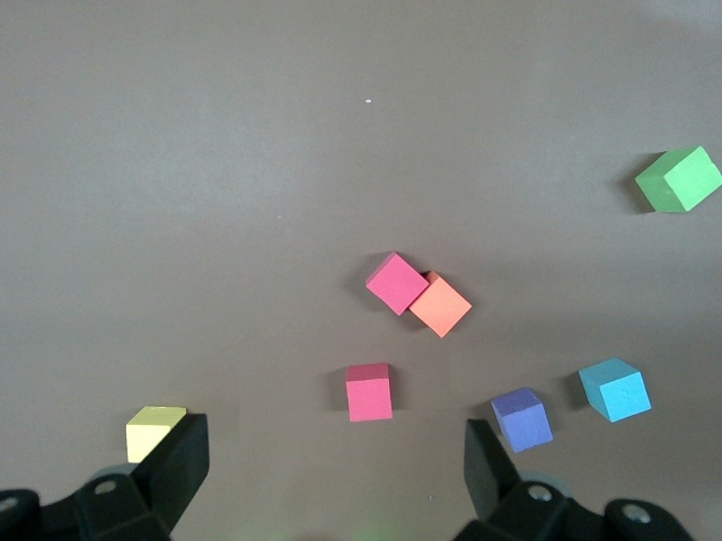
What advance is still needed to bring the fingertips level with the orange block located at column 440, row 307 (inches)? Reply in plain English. Ignoring sideways offset, the orange block located at column 440, row 307 is ahead of the fingertips along the gripper's axis by 16.5 in.
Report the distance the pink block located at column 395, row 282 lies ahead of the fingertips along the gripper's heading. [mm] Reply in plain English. Ignoring sideways offset, the pink block located at column 395, row 282 is ahead of the fingertips along the gripper's axis by 419 mm.
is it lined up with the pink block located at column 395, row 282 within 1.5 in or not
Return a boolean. False
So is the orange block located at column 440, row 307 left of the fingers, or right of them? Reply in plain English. From the hand's current position, the orange block located at column 440, row 307 is to the right.
